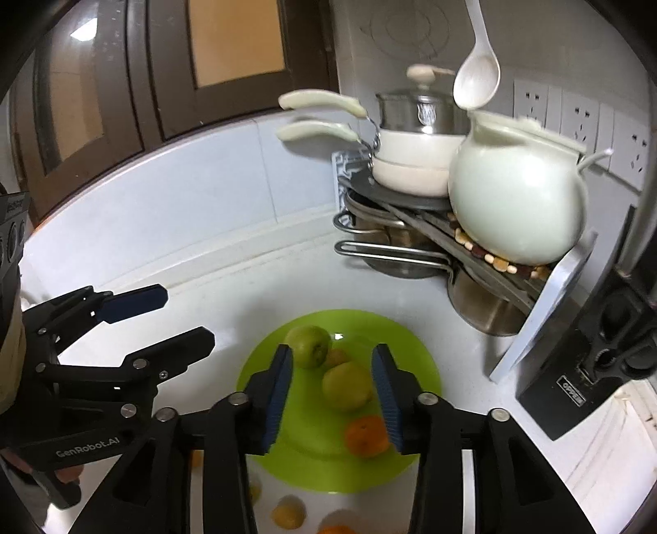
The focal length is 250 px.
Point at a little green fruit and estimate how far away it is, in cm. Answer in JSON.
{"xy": [308, 344], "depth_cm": 25.8}
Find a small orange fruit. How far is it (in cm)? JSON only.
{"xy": [366, 436], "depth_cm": 18.4}
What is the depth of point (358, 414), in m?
0.232
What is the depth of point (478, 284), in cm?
26.5
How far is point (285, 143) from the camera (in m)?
0.384
